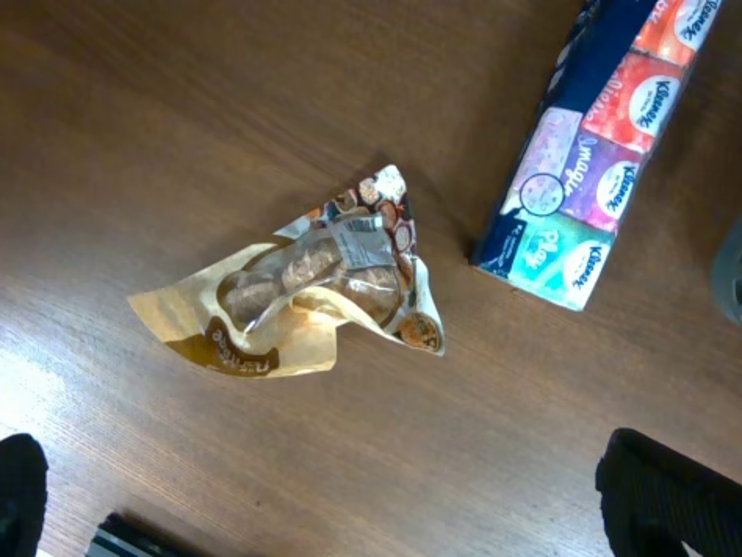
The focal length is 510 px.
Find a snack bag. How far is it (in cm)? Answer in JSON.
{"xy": [248, 318], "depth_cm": 35.3}
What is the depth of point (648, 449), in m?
0.080
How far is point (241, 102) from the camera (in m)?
0.384
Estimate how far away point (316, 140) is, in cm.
38.2
